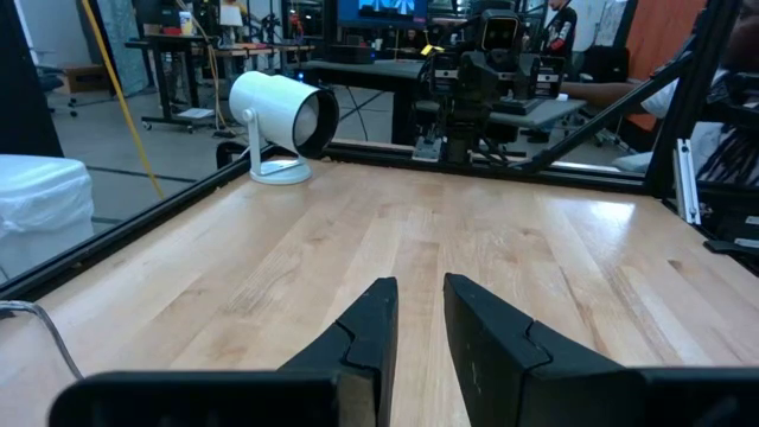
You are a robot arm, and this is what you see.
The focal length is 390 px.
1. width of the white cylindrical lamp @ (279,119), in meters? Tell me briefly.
The white cylindrical lamp @ (279,119): about 0.139 meters.
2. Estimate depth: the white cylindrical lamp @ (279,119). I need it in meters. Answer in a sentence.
Its depth is about 0.571 meters.
